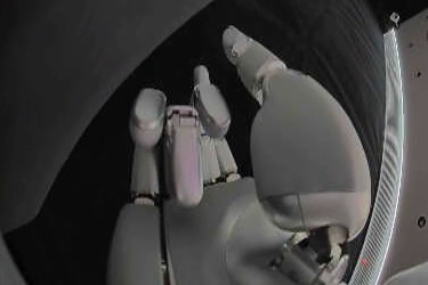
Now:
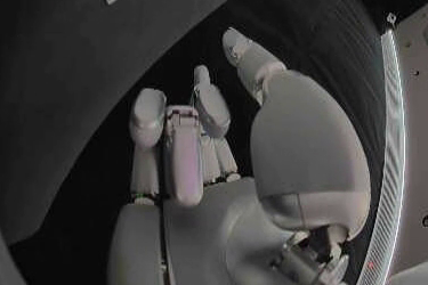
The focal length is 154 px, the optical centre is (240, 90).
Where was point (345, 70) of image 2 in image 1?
[347, 65]
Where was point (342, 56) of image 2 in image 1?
[345, 51]
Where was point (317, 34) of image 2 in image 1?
[321, 28]
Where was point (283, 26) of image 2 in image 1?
[287, 18]
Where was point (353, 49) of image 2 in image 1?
[355, 45]
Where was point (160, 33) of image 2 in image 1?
[164, 16]
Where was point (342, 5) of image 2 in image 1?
[347, 0]
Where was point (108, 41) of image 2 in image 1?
[112, 20]
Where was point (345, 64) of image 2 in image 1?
[347, 59]
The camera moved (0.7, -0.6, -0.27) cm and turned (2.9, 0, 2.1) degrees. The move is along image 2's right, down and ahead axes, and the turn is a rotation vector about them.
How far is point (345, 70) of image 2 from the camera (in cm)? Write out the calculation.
Match in image 1: (347, 65)
Lens distortion: too large to triangulate
Depth by eye ≈ 107.0 cm
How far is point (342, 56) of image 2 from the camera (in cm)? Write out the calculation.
Match in image 1: (345, 51)
Lens distortion: too large to triangulate
Depth by eye ≈ 111.5 cm
